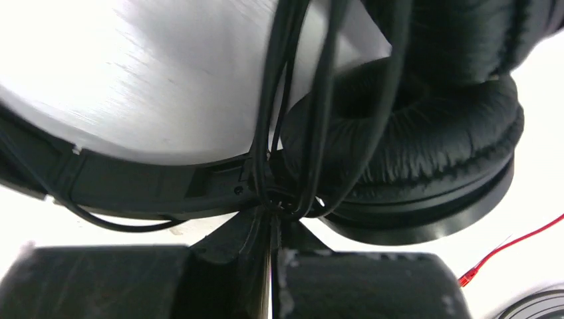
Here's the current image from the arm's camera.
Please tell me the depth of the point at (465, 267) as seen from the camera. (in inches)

Approximately 11.3 inches.

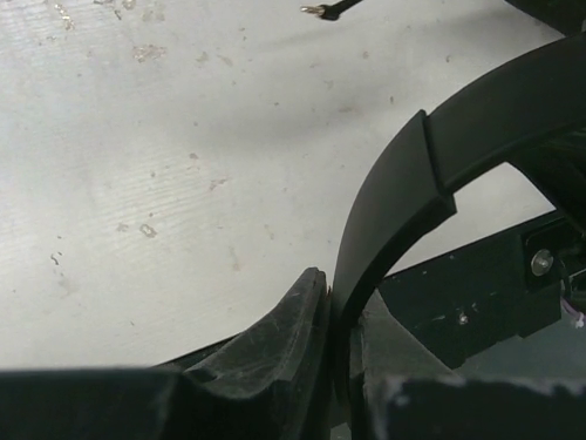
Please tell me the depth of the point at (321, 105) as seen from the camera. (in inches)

Approximately 15.5 inches.

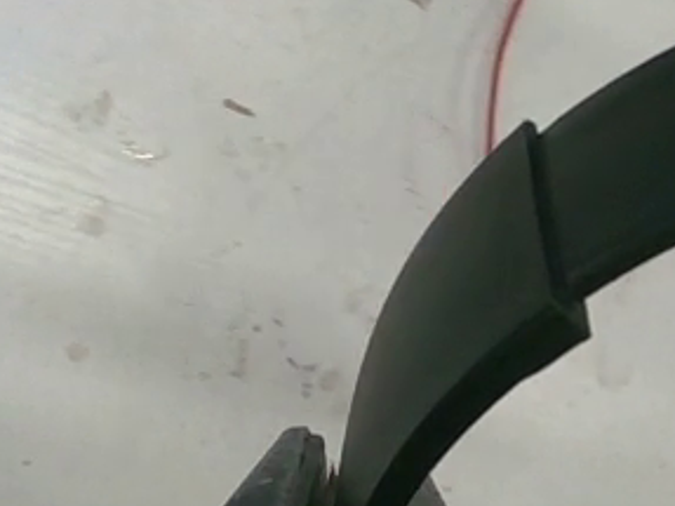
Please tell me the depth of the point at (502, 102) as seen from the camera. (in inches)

Approximately 17.5 inches.

